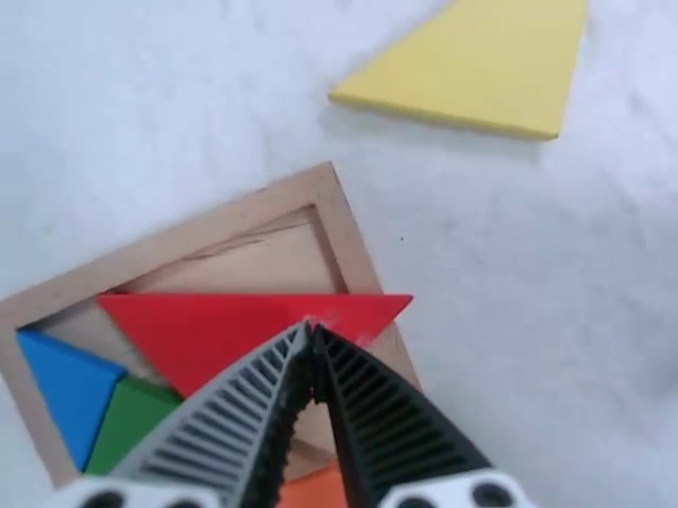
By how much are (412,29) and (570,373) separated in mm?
116

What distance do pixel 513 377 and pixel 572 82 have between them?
0.09 meters

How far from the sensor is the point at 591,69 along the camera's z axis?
14.2cm

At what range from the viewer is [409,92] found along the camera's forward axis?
13.8 centimetres

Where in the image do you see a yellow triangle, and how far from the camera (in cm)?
(482, 58), 13.8 cm

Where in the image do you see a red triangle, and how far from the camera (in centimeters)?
(213, 329), 14.4 centimeters

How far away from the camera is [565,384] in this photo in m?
0.15

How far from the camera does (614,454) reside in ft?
0.50

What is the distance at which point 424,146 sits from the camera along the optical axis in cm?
14.6

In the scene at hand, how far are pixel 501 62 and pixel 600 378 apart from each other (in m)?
0.10

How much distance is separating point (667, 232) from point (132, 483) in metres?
0.15

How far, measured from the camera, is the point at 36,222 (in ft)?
0.49

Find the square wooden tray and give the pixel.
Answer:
(344,227)

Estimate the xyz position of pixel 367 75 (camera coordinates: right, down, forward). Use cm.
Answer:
(0.8, -5.2, 13.8)

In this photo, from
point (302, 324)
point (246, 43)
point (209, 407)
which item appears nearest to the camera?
point (209, 407)

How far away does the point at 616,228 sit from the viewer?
145 millimetres

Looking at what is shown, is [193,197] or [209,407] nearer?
[209,407]

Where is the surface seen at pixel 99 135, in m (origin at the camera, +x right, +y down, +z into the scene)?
(-0.074, -0.037, 0.148)

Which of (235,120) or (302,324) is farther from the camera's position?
(235,120)

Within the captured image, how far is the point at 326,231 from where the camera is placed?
14.1 cm
